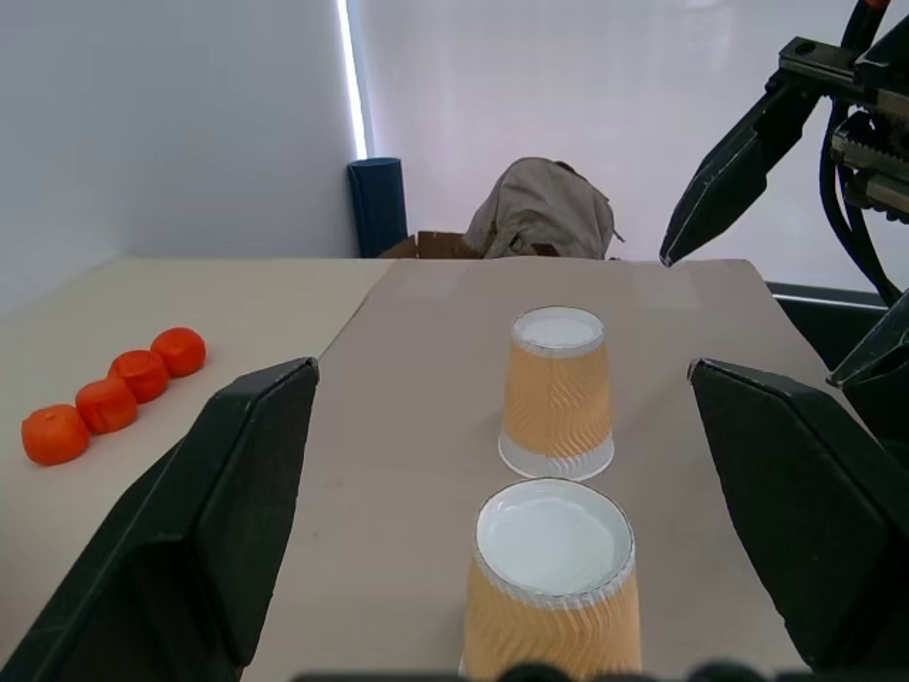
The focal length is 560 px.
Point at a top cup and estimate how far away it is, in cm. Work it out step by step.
Location: (557, 419)
Edge pixels: (506, 393), (610, 393)
Size in the image = 610 − 506 = 104 px
Real size ≈ 5.7 cm
Distance from the camera = focal length × real size ÷ size in the image = 560 × 5.7 ÷ 104 = 30.7 cm
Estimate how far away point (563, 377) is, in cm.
29.4
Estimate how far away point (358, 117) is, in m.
1.39
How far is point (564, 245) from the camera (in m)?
1.11
